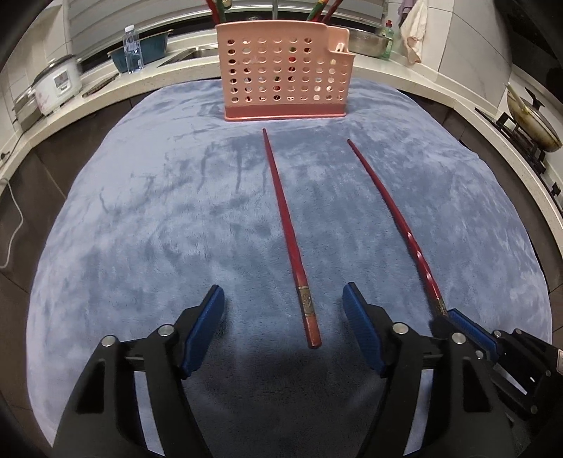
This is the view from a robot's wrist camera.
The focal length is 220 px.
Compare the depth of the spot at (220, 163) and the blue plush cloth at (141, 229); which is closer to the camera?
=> The blue plush cloth at (141, 229).
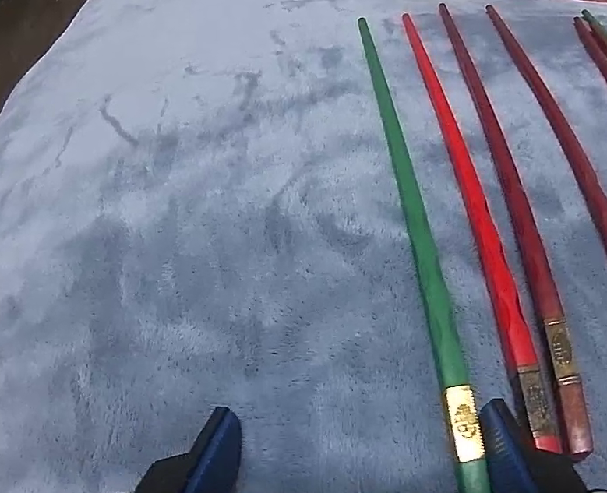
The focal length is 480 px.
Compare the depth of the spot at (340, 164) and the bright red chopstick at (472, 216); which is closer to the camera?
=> The bright red chopstick at (472, 216).
